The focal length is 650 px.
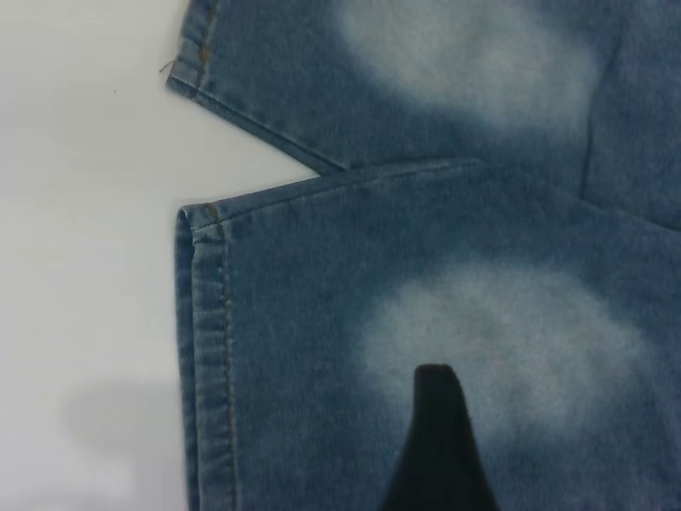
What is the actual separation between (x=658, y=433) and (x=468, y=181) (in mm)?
156

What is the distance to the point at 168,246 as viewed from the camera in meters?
0.31

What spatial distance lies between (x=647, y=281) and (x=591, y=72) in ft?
0.39

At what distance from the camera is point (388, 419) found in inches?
12.24

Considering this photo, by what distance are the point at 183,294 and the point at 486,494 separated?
9.30 inches

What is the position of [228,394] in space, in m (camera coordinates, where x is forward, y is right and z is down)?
(0.296, -0.054, 0.060)

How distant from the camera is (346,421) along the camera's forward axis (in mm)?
307

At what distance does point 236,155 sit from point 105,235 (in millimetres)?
72

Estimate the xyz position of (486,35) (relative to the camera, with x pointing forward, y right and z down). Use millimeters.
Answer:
(357, 76, -124)

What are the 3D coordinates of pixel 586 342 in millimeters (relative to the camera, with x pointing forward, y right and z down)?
(332, 121, 40)

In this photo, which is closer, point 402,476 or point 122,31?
point 402,476

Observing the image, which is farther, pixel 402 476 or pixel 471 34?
pixel 471 34

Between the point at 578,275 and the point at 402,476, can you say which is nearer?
the point at 402,476

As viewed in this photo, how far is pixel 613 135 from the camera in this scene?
14.16 inches

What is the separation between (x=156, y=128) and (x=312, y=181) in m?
0.08

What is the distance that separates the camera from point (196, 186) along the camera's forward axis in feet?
1.03

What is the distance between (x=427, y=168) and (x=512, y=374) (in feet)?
0.36

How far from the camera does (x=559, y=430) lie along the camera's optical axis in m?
0.32

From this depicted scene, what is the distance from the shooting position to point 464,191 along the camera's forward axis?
0.33 meters

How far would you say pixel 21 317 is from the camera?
0.29 meters

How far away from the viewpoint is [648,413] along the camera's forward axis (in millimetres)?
327
